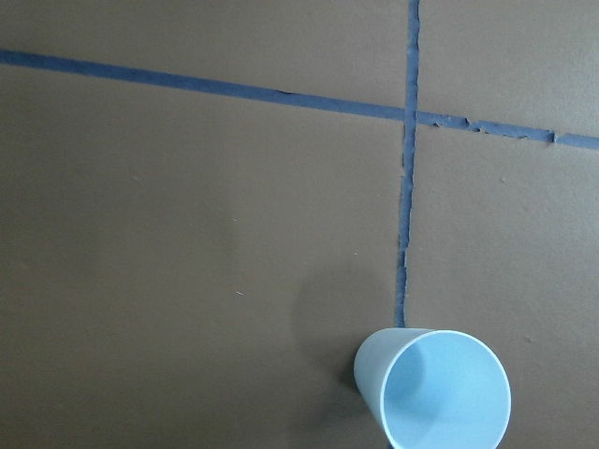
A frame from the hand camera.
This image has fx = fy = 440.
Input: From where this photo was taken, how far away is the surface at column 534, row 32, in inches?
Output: 14.4 in from the camera.
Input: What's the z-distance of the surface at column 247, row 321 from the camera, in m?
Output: Its depth is about 0.309 m.
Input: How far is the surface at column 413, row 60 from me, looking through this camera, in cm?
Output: It's 34.6 cm away.
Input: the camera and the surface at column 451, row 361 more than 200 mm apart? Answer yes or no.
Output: yes
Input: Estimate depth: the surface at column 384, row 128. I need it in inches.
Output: It's about 13.3 in away.
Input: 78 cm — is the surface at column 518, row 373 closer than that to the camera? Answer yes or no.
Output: yes
